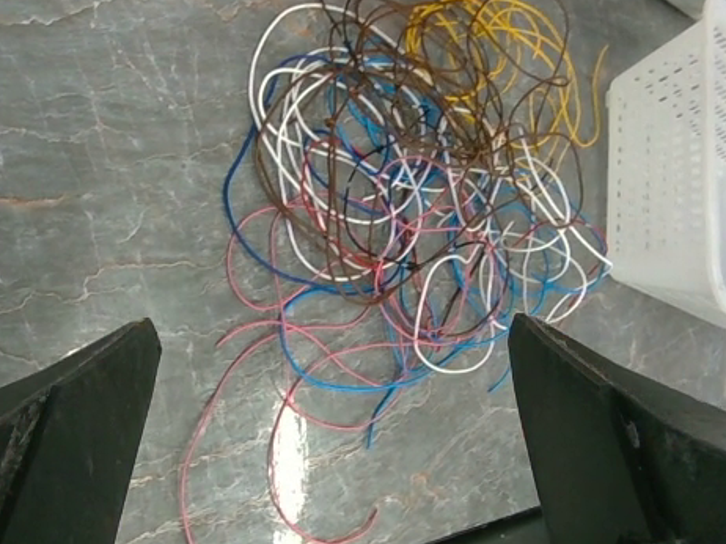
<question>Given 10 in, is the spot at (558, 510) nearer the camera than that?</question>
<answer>yes</answer>
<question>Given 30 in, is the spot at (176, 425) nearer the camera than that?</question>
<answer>yes</answer>
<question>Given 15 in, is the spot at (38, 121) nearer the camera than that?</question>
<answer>yes</answer>
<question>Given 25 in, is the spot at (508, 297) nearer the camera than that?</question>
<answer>yes</answer>
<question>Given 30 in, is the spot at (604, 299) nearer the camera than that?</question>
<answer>yes</answer>
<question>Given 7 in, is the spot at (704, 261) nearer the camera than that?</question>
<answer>no</answer>
